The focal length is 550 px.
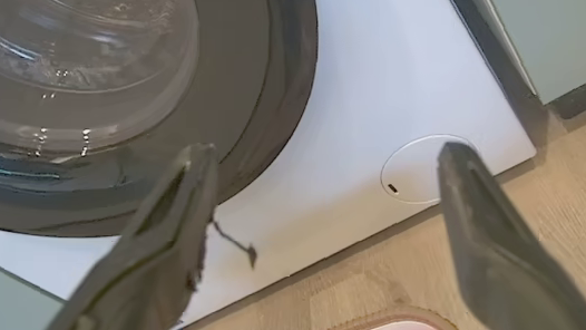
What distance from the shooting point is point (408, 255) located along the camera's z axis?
693 mm

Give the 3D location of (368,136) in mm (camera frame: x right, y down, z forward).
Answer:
(78, -30, 576)

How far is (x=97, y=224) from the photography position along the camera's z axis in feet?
1.954

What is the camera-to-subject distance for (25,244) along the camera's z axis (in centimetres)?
66.7

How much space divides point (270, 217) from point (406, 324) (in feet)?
0.725

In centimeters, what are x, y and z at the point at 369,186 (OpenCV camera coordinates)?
(8.6, 2.4, 63.4)

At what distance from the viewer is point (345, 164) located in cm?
60.3

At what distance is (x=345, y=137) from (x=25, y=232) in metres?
0.344

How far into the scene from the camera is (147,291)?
86mm

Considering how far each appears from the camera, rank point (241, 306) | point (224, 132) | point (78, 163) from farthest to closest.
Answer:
1. point (241, 306)
2. point (78, 163)
3. point (224, 132)

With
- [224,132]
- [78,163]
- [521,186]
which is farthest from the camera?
[521,186]

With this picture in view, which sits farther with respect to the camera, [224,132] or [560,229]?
[560,229]

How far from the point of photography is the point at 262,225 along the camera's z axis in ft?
2.189

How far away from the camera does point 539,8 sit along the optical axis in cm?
49.5

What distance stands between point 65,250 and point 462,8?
1.710 ft

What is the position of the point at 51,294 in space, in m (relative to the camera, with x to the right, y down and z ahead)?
(-0.310, 0.164, 0.761)

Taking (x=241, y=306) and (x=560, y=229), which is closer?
(x=560, y=229)

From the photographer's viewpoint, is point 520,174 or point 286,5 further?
point 520,174

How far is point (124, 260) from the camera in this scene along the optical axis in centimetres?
8.7

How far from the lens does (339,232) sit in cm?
68.9

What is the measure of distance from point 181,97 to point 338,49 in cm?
15.3

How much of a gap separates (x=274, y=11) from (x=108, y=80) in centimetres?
20.1

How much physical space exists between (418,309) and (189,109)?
0.872ft
